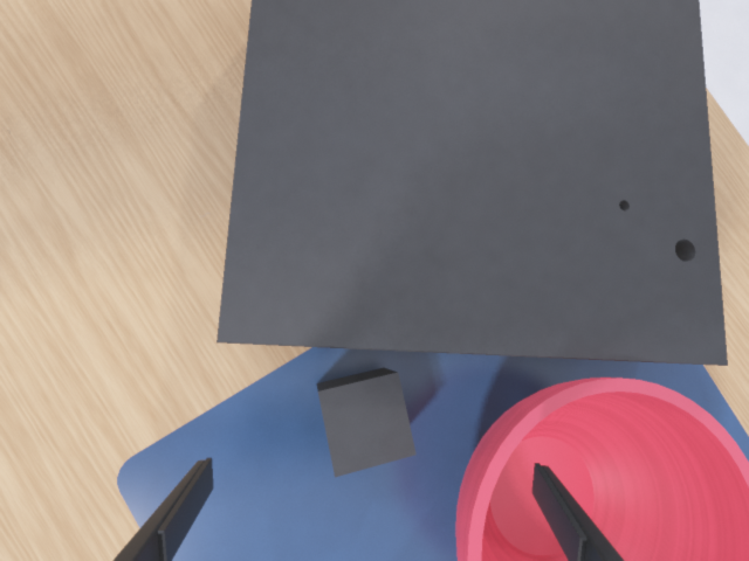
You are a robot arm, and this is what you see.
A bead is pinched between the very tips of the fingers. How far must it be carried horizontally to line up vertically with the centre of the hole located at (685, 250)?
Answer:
around 16.6 cm
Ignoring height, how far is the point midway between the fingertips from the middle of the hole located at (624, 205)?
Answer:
around 15.3 cm
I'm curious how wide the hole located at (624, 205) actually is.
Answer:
around 0.5 cm
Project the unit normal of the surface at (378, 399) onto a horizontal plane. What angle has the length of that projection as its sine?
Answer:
around 0 deg
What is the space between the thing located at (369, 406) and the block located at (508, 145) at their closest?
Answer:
around 0.9 cm
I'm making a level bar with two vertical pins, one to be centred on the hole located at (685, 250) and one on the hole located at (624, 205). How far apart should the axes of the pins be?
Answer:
around 3.4 cm
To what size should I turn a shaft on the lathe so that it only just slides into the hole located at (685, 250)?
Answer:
around 1.0 cm
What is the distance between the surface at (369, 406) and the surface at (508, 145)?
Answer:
around 12.5 cm
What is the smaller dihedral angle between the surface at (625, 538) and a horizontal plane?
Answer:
around 51 deg
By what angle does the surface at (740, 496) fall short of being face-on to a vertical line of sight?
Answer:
around 87 deg
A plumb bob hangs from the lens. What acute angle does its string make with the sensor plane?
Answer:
around 78 deg
